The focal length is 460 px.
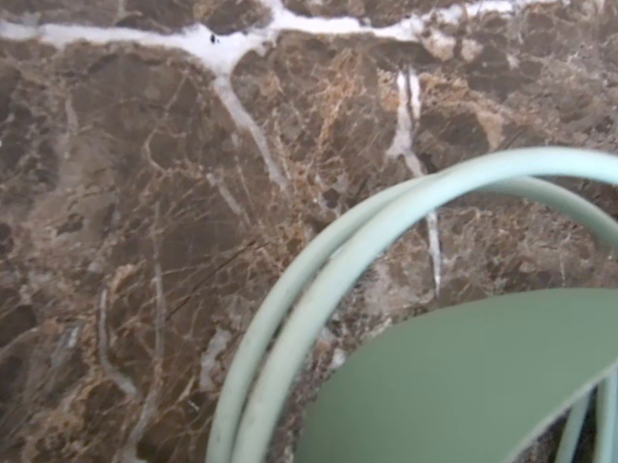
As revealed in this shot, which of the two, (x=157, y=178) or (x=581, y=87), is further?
(x=581, y=87)

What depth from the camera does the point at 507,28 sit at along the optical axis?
0.615 ft

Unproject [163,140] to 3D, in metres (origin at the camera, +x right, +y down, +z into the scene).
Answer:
(-0.041, -0.024, 0.127)

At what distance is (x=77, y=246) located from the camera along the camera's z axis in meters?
0.11

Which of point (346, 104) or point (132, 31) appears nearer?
point (132, 31)

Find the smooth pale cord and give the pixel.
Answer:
[234, 395]

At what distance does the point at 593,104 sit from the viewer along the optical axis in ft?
0.65

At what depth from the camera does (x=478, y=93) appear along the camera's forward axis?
0.576 feet

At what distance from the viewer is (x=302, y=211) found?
0.461ft

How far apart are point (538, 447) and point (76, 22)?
0.19m

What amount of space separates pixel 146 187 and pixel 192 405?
0.06 metres

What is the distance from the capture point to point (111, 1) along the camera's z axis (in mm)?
127

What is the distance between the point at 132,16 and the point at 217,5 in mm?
26

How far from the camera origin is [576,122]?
0.19m

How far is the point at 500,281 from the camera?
0.17m

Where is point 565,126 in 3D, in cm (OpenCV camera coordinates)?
(10.1, -3.9, 19.1)

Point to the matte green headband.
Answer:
[413, 395]

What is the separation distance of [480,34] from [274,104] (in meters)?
0.09
